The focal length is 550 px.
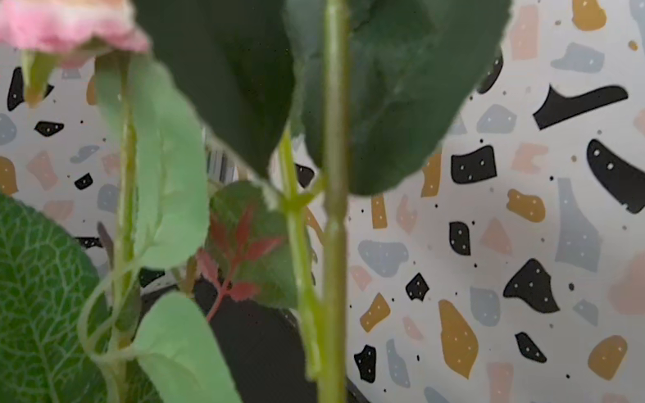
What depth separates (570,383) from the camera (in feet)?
1.341

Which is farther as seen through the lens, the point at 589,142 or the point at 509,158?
the point at 509,158

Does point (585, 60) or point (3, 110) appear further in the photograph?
point (3, 110)

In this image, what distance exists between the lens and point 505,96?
0.403 m

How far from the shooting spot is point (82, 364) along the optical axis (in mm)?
145

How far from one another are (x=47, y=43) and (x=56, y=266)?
5.5 centimetres

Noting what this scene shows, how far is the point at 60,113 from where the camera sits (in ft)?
1.866

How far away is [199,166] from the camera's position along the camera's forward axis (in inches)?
5.60

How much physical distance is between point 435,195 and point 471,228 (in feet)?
0.138

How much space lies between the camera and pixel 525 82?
38.9 cm

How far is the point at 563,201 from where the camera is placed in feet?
1.264

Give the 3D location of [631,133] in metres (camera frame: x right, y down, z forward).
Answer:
(0.196, -0.041, 0.342)

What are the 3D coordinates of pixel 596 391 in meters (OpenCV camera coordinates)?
(0.195, 0.125, 0.394)

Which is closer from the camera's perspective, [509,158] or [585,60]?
[585,60]

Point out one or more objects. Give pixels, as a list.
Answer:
- stem (333, 208)

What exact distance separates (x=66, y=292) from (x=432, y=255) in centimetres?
38.1

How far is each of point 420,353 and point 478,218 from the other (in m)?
0.147

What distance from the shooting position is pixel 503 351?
0.448 metres
